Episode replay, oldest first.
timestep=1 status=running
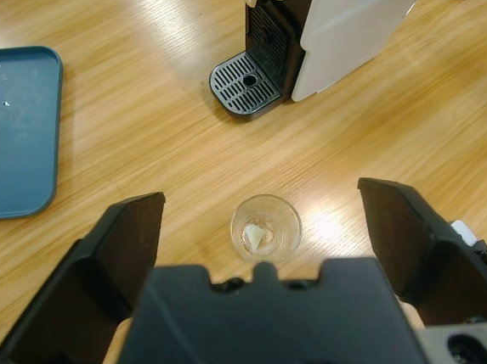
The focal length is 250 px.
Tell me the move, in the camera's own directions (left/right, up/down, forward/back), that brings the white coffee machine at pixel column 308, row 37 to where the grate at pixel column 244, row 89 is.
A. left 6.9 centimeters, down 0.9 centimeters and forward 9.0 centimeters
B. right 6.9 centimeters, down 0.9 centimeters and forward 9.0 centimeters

A

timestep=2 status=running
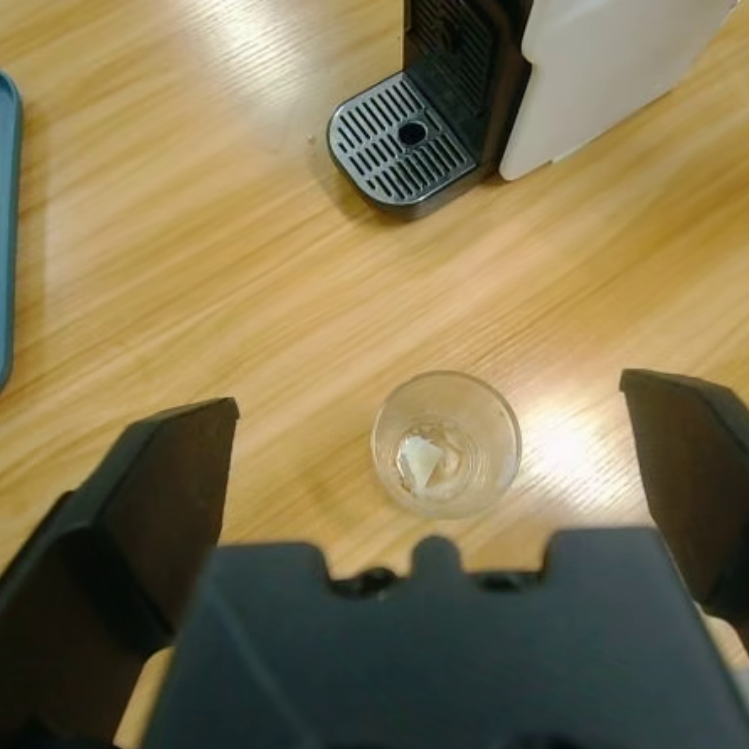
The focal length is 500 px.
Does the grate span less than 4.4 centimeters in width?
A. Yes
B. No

B

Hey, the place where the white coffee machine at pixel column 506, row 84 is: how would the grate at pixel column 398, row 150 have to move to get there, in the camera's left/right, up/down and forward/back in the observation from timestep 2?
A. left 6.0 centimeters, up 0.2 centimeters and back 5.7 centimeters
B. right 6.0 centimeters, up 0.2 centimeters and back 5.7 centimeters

B

